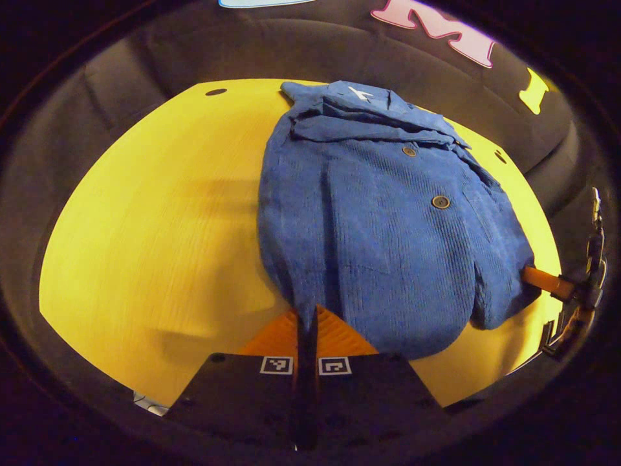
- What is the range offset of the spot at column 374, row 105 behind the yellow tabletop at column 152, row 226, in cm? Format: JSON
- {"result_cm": 19.3}
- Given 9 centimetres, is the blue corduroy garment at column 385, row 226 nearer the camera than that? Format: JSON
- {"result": false}
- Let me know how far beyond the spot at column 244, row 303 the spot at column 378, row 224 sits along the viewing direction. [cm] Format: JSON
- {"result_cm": 4.2}
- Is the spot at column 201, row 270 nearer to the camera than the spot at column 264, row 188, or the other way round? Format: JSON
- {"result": "spot at column 201, row 270"}
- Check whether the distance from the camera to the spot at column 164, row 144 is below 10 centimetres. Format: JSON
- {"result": false}
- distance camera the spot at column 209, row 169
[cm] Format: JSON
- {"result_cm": 21.8}
